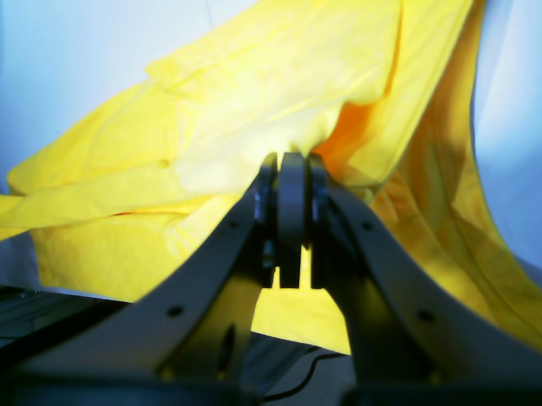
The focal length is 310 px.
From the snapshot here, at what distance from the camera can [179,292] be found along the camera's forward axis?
0.212 feet

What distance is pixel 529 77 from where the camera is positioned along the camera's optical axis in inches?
5.34

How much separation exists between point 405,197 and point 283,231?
90 mm

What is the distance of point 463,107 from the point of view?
154mm

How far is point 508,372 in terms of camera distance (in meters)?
0.044

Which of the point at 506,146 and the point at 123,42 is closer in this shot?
the point at 506,146

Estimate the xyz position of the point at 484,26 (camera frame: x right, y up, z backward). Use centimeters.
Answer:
(10.5, 8.7, -14.3)

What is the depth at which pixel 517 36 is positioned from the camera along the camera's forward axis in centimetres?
13.6

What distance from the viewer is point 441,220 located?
0.149m

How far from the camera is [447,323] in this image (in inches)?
2.11

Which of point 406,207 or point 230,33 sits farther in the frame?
point 230,33

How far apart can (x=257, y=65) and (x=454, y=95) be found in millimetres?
129

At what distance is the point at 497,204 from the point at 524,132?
38 millimetres

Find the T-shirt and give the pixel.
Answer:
(254, 95)

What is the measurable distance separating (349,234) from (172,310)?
47mm

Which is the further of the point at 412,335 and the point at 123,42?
the point at 123,42

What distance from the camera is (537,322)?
143 mm

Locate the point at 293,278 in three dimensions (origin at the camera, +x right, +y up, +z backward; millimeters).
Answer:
(7, -24, -98)
